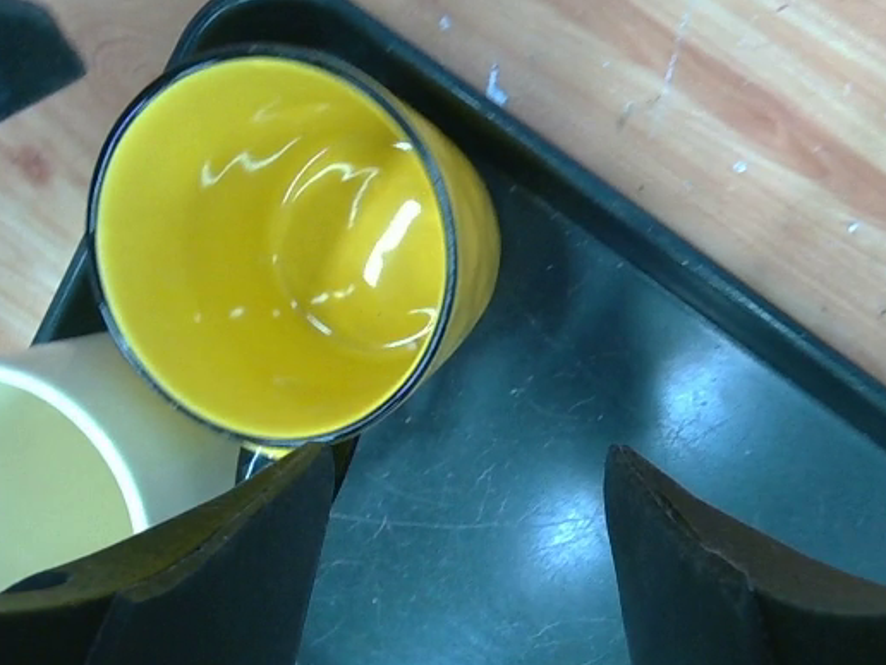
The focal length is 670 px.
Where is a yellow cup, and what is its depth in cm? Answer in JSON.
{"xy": [296, 236], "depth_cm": 20.7}
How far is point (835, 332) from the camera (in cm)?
21.3
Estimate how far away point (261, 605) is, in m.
0.105
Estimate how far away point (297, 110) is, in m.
0.165
